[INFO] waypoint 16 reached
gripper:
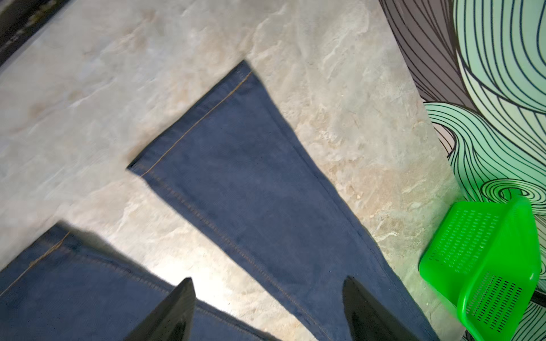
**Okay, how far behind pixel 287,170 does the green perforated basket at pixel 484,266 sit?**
Approx. 8.1 cm.

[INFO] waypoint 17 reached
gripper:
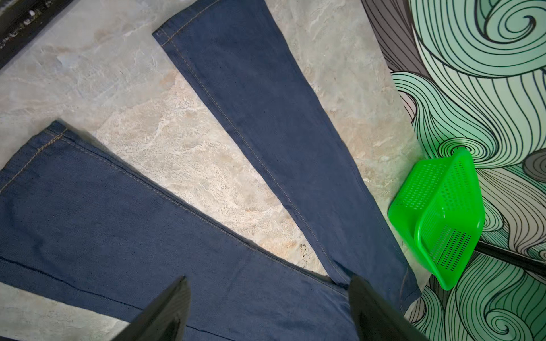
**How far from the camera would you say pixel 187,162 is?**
Approx. 27.9 cm.

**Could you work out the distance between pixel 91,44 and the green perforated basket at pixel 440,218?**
Approx. 95.7 cm.

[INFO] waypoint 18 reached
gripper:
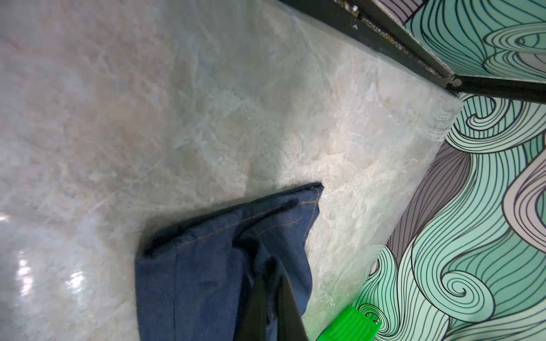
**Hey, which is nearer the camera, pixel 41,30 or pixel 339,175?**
Pixel 41,30.

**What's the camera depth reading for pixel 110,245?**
Approx. 10.0 cm.

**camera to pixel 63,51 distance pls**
Approx. 6.4 cm.

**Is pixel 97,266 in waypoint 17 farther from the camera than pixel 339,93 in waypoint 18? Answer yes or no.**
Yes.

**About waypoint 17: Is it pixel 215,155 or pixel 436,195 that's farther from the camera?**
Pixel 436,195.

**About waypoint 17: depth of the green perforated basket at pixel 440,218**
Approx. 66.7 cm.

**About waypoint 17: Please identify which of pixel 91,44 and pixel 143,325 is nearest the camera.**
Pixel 143,325.

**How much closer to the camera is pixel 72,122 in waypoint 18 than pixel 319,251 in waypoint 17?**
36.0 cm.

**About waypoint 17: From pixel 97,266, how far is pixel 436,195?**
Approx. 64.2 cm.

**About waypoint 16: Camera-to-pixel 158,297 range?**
Approx. 22.1 cm.

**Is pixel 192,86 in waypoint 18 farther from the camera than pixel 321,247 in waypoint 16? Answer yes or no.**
No.

